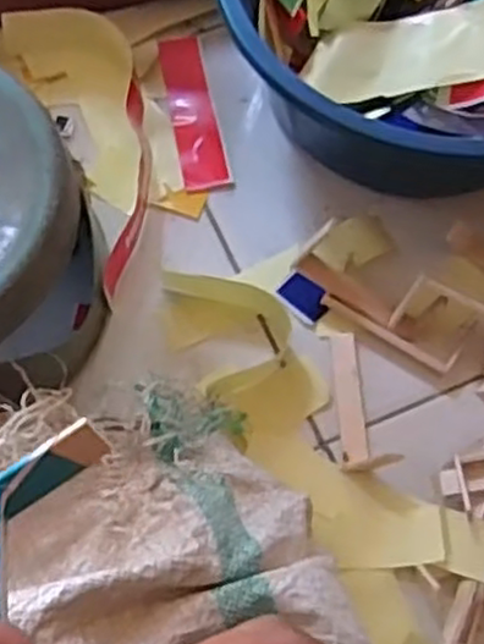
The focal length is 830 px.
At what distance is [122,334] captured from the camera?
664 millimetres

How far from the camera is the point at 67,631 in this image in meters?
0.460

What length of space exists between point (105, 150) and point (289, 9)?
194 millimetres

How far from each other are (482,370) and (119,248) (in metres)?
0.300

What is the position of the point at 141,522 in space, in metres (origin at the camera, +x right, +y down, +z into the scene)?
(-0.064, 0.126, 0.519)

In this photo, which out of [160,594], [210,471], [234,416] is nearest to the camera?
[160,594]

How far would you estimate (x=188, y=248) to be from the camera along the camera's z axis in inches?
27.17

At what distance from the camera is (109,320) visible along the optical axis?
2.175 feet

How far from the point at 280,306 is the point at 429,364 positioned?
12.4 cm

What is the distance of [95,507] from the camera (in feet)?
1.718

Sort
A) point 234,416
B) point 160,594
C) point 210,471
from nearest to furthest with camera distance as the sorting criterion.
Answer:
point 160,594 < point 210,471 < point 234,416

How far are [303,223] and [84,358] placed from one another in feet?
0.704

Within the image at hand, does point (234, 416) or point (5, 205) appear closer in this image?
point (5, 205)

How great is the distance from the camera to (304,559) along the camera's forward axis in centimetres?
54.1

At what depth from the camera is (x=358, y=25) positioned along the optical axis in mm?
697

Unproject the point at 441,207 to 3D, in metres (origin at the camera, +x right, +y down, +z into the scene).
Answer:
(0.168, -0.097, 0.713)

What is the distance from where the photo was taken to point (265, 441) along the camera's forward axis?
2.105 ft

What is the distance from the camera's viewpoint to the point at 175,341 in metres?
0.668

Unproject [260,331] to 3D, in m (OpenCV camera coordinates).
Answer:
(0.015, 0.008, 0.667)

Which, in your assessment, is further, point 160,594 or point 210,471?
point 210,471

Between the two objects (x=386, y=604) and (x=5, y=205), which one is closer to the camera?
(x=5, y=205)

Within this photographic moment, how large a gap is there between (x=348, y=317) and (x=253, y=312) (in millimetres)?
76

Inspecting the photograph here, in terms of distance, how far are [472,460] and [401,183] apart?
236 mm
